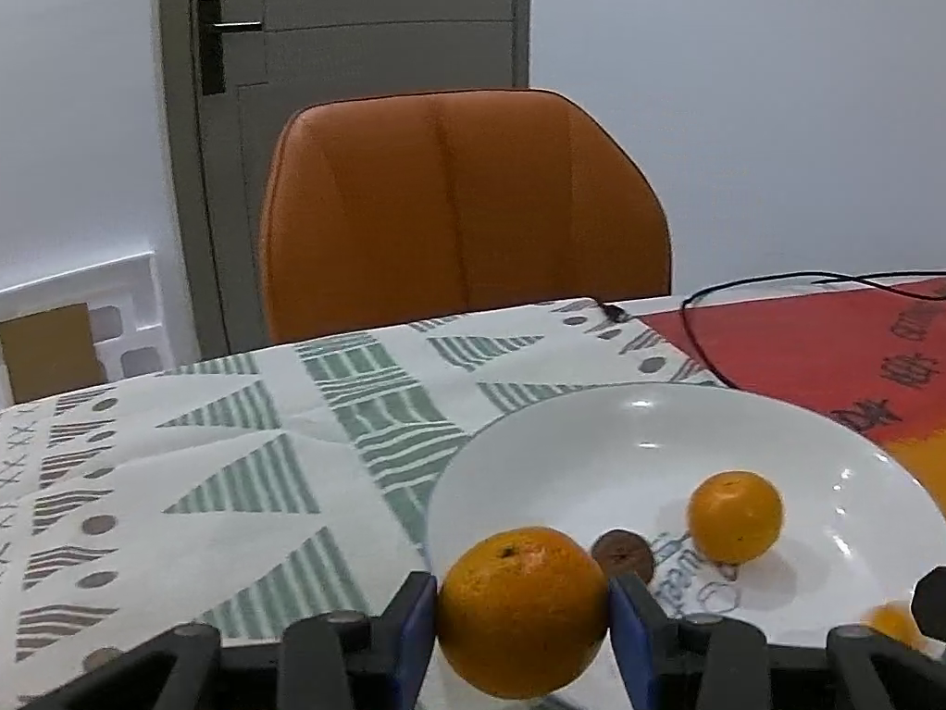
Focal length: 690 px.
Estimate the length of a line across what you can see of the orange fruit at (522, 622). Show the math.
Actual size ≈ 3.6 cm
Opposite edges: (522, 528), (522, 698)
Size in the image = 698 − 528 = 170 px
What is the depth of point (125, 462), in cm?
32.9
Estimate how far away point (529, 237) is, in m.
0.776
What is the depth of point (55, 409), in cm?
38.6
